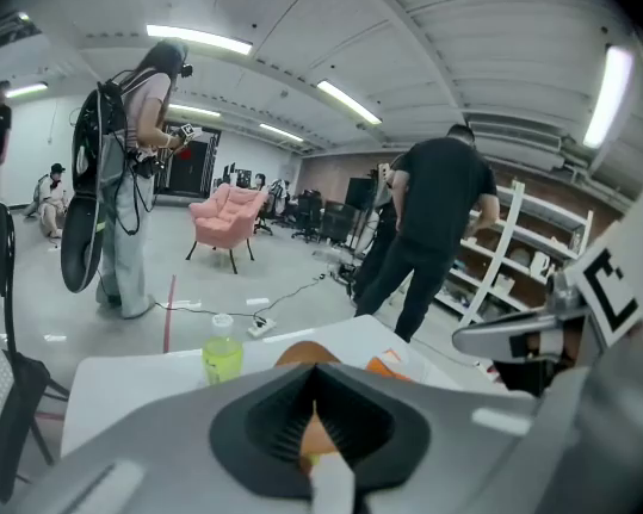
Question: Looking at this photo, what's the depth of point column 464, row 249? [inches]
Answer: about 94.8 in

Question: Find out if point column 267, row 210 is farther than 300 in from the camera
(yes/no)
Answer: no

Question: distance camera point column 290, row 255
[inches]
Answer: about 106.8 in

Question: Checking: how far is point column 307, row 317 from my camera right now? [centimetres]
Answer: about 134.0 cm

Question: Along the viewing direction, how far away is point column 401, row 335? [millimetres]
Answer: about 1026 mm

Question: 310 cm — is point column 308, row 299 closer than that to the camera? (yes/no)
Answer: yes

